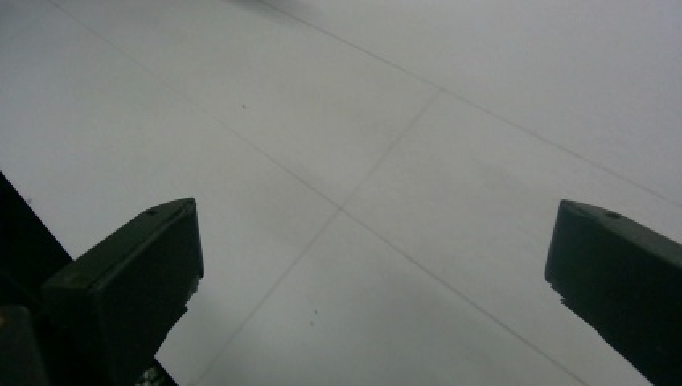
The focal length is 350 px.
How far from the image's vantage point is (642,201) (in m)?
0.162

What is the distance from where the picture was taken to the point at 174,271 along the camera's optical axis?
7.5 cm

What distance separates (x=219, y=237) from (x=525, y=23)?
22.2cm

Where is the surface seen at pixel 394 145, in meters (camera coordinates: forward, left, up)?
(0.192, -0.030, 0.026)

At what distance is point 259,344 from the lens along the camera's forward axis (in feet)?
0.521

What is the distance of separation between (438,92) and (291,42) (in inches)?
4.08

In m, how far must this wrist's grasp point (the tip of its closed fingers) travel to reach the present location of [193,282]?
0.055

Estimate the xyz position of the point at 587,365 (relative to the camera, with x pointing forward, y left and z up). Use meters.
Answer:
(0.139, -0.099, -0.070)

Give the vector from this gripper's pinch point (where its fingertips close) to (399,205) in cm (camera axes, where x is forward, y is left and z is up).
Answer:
(6.5, -2.1, 0.0)

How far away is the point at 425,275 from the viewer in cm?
16.1

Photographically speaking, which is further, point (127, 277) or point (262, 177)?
point (262, 177)

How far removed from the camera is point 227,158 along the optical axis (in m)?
0.202

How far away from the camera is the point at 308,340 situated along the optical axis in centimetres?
15.7

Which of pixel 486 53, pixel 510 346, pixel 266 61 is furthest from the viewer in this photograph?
pixel 266 61

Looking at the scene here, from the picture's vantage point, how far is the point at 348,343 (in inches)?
6.07

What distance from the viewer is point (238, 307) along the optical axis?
0.547 ft

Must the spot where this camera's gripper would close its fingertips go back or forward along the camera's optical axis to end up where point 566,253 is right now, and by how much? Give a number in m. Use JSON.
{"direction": "back", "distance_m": 0.027}

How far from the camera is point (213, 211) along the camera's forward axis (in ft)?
0.621

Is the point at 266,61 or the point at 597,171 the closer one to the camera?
the point at 597,171

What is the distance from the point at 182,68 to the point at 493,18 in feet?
0.678

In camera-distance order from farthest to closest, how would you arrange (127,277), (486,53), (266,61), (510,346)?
(266,61) → (486,53) → (510,346) → (127,277)

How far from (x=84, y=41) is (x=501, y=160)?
30.5cm

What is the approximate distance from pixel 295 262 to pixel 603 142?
16.8 cm

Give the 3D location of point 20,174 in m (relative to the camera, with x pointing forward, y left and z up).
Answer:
(0.217, 0.200, 0.011)

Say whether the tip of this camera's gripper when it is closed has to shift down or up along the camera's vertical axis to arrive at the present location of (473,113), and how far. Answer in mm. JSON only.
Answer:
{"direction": "up", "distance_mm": 50}

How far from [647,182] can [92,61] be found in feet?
1.147

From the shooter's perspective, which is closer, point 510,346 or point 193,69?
point 510,346
